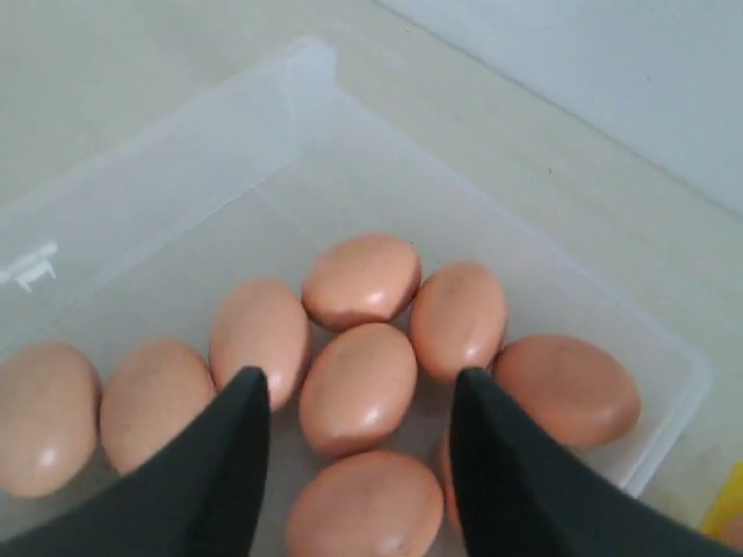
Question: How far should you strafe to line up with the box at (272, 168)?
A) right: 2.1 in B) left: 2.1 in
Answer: B)

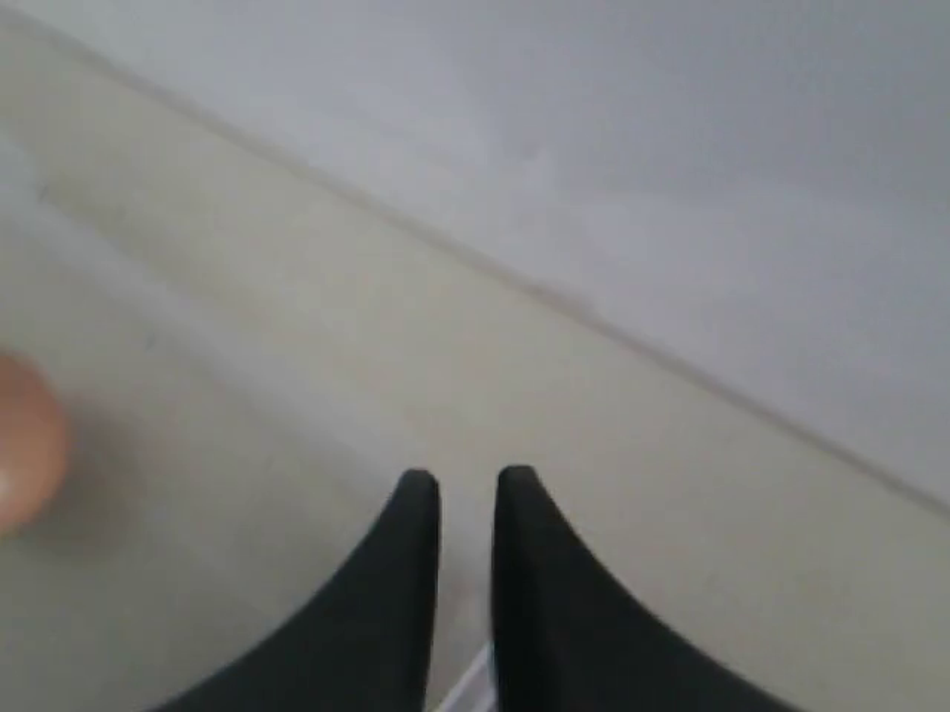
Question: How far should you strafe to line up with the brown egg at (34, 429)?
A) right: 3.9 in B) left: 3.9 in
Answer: B)

